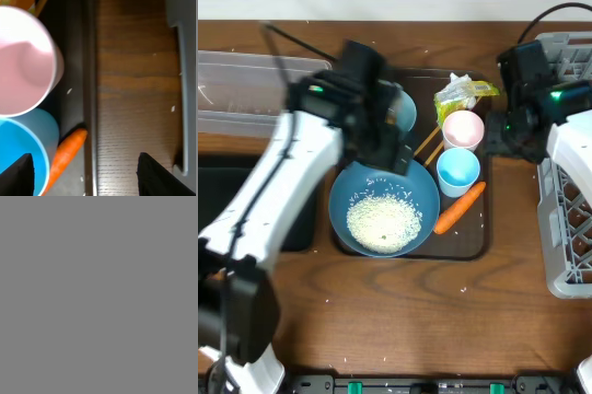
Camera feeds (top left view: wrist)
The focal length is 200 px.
1. Exercise: find the lateral displacement from the fingertips to the light-blue cup near (0, 159). No need to be exact. Spell it out.
left eight centimetres
2. How far does the hand have to reach forward to get level with the light-blue cup near (0, 159)? No need to be exact. Spell it out.
eight centimetres
